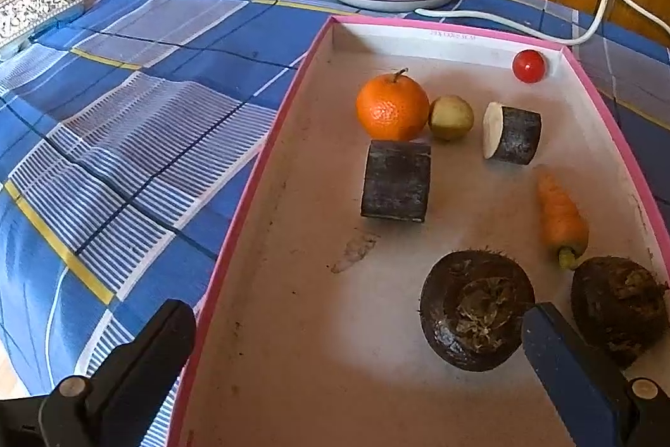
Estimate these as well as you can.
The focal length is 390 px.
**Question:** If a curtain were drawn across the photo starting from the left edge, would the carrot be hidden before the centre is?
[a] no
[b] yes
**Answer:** a

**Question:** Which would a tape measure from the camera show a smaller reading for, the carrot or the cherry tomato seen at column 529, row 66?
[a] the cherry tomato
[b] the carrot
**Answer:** b

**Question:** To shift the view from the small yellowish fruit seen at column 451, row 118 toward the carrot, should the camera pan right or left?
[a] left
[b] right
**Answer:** b

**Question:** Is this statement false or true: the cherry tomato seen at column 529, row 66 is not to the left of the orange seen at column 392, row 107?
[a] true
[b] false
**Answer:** a

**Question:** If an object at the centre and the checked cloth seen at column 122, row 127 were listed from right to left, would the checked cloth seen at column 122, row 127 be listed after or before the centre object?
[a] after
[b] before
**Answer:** a

